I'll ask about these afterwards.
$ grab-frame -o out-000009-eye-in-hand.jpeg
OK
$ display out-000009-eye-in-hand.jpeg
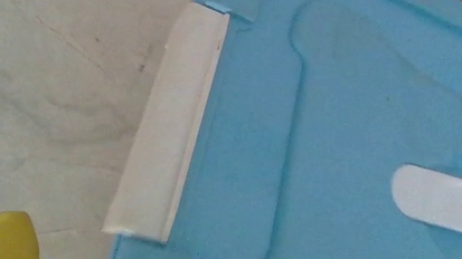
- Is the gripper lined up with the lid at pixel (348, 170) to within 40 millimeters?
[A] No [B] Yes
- A
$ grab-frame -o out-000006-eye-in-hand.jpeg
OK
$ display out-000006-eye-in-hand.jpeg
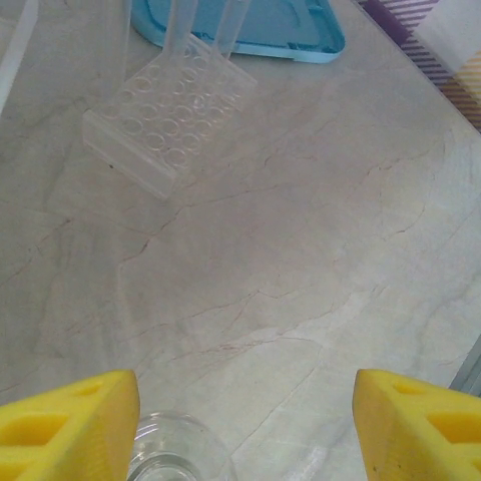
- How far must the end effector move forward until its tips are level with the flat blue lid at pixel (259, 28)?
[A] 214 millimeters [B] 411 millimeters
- B
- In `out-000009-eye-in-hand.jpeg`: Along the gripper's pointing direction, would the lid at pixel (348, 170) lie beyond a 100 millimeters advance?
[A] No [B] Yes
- A
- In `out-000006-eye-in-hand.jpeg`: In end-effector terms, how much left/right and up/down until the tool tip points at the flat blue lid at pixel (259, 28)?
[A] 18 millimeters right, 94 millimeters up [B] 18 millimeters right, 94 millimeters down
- A
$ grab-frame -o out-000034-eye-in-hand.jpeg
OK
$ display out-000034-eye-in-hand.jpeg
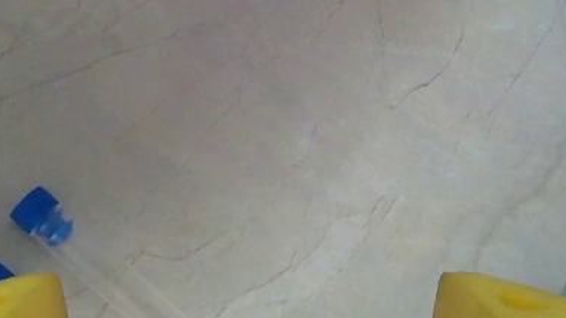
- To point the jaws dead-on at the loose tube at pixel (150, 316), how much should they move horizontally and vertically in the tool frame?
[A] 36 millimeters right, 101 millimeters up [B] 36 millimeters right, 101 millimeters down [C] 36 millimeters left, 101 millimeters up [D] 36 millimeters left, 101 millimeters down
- D
